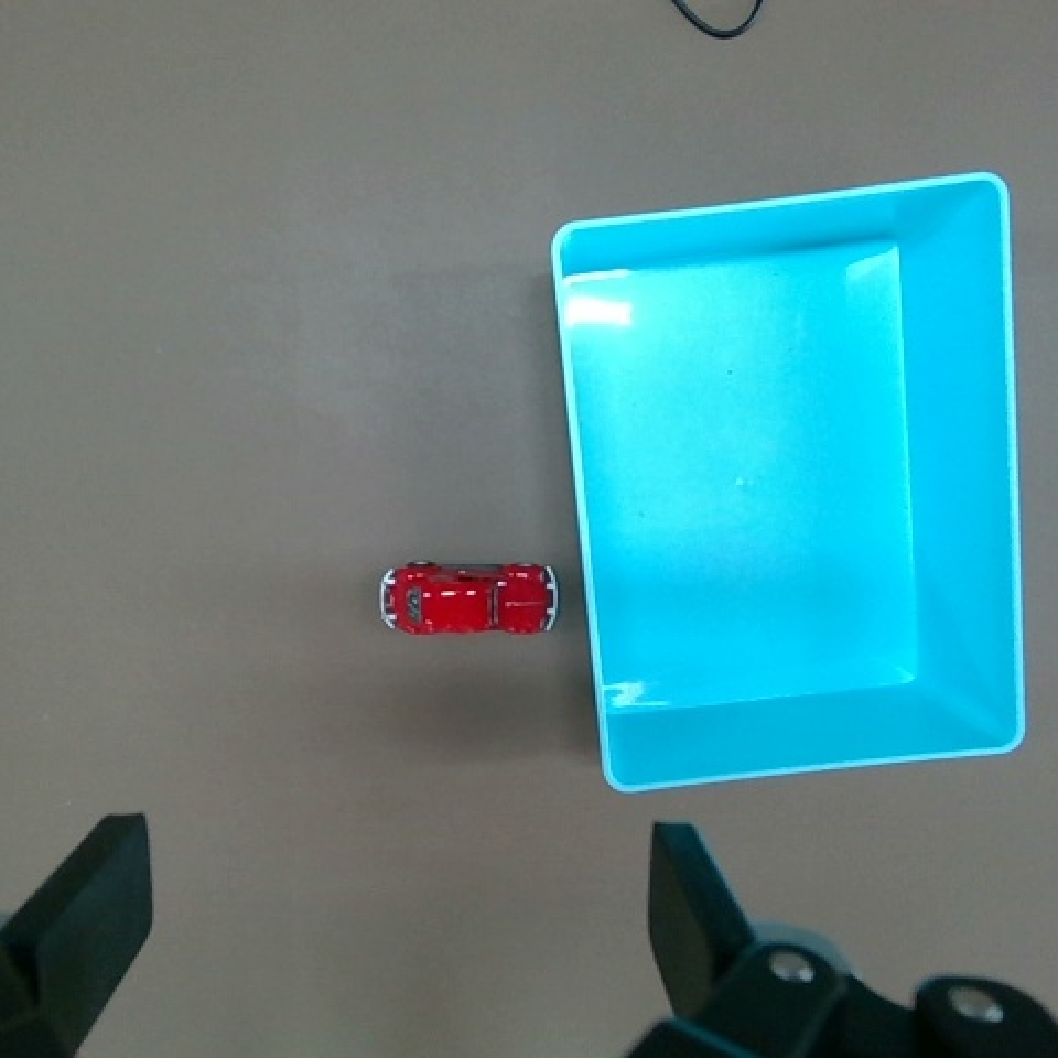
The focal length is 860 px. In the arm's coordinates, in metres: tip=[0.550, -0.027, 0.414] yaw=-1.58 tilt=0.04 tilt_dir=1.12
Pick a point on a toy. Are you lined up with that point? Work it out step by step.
Toy: pixel (470, 598)
Where the gripper would land: (465, 561)
Error right in the picture ≈ 0.004 m
Error up in the picture ≈ -0.018 m
Picture right, in the arm's axes = (cos(yaw), sin(yaw)) = (cos(-1.58), sin(-1.58)) = (-0.009, -1.000)
Picture up, in the arm's axes = (-sin(yaw), cos(yaw)) = (1.000, -0.009)
Move = error right × picture right + error up × picture up = 0.004 × (-0.009, -1.000) + (-0.018) × (1.000, -0.009) = (-0.018, -0.004) m
Goal = tip + move = (0.550, -0.027) + (-0.018, -0.004) = (0.532, -0.031) m
Length of the move = √((-0.018)² + (-0.004)²) = 0.018 m
Lined up (within 0.02 m)? 0.018 < 0.02, so yes
